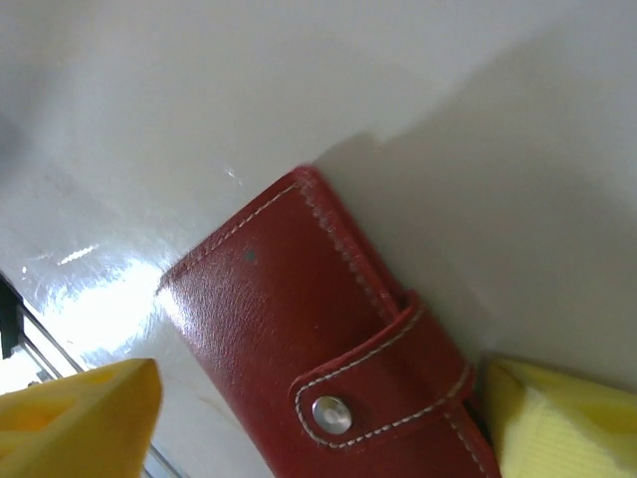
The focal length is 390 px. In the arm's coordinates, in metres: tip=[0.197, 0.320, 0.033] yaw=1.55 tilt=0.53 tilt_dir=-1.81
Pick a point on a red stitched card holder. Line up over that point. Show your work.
Red stitched card holder: at (339, 373)
Going straight down, the gripper lands at: (322, 378)
Error right in the picture ≈ 0.007 m
Error up in the picture ≈ 0.007 m
Picture right, in the arm's axes = (cos(yaw), sin(yaw)) = (cos(1.55), sin(1.55)) = (0.021, 1.000)
Picture up, in the arm's axes = (-sin(yaw), cos(yaw)) = (-1.000, 0.021)
Move = error right × picture right + error up × picture up = 0.007 × (0.021, 1.000) + 0.007 × (-1.000, 0.021) = (-0.007, 0.007) m
Target = tip + move = (0.197, 0.320) + (-0.007, 0.007) = (0.190, 0.327) m
Distance to move = √((-0.007)² + 0.007²) = 0.010 m
Lined up to begin with (within 0.02 m)? 0.010 < 0.02, so yes
